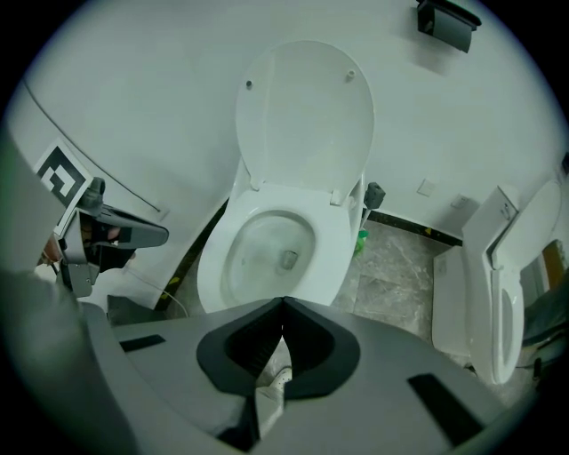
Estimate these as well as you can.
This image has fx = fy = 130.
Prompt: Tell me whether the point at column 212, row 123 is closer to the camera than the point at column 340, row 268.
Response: nope

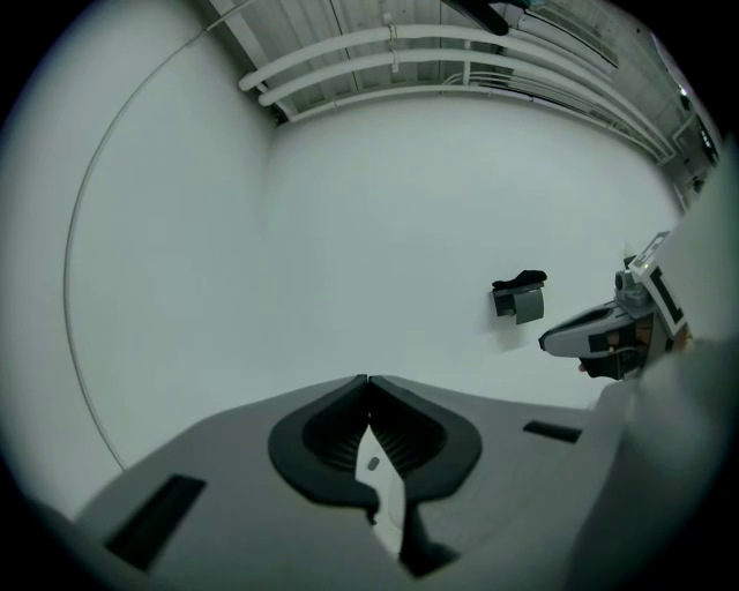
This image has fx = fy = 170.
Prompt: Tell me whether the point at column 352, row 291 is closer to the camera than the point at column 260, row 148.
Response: yep

